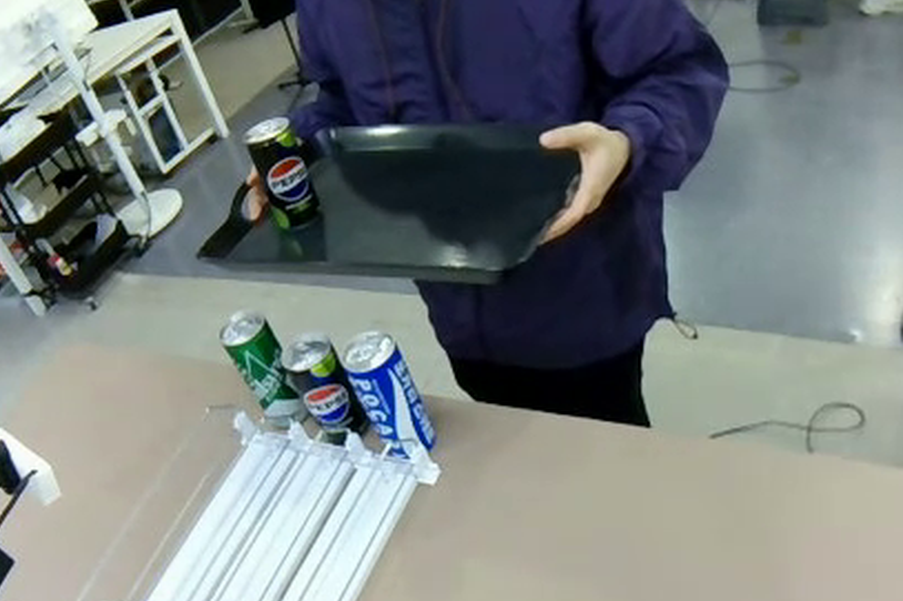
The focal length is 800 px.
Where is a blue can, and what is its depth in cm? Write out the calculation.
Position in the image: (380, 380)
Edges: (361, 407), (414, 383)
Apparent span = √((414 − 361)² + (407 − 383)²) = 58 px
Real span ≈ 5.3 cm
Depth = focal length × real span / apparent span = 800 × 5.3 / 58 = 73.1 cm
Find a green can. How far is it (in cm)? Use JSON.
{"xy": [247, 335], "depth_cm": 76.0}
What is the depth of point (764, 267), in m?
2.252
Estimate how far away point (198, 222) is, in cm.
305.9
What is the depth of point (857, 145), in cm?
260.1
